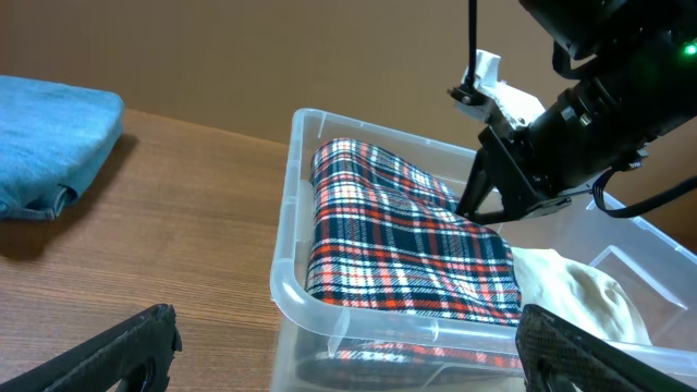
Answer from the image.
Sorting the image centre and the container seen at [621, 245] by x descending, which comes first, the centre or the object? the object
Assuming grippers parked at each side edge of the image and the closer one picks things up, will the left gripper pick up the white cloth seen at [564, 286]? no
